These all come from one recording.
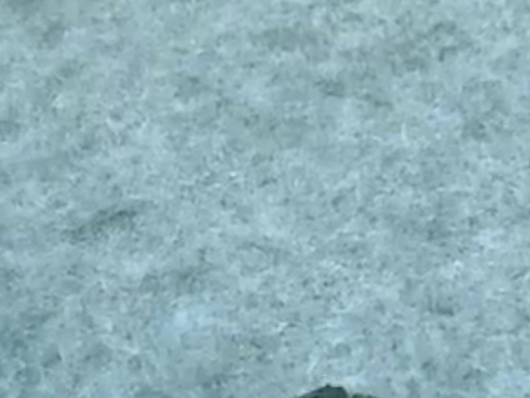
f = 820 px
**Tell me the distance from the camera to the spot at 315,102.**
~18.4cm

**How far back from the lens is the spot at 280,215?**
~17.4cm

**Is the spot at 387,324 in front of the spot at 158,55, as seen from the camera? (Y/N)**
Y

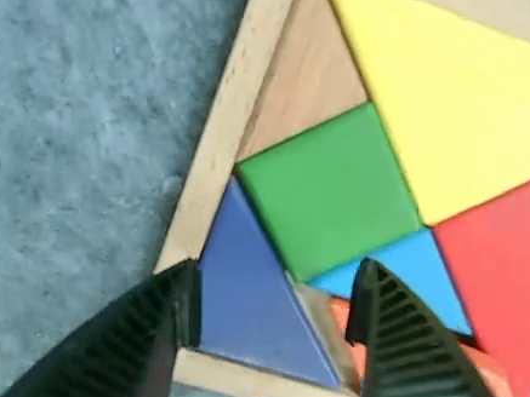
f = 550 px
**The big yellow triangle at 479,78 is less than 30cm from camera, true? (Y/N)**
Y

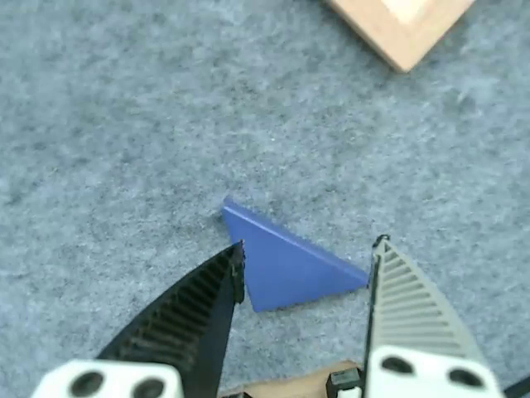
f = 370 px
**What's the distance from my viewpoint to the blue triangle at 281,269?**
~14.0cm

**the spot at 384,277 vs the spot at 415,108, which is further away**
the spot at 415,108

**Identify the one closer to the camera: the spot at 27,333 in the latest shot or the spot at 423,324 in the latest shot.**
the spot at 423,324 in the latest shot

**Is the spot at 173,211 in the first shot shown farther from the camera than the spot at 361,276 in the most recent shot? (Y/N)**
Y

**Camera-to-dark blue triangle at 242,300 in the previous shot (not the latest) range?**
~14.1cm

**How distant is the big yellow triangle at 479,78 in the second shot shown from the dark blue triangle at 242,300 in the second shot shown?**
~7.8cm

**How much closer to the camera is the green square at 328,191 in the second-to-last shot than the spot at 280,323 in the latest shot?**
2.6cm

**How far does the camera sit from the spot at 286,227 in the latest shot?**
~14.3cm

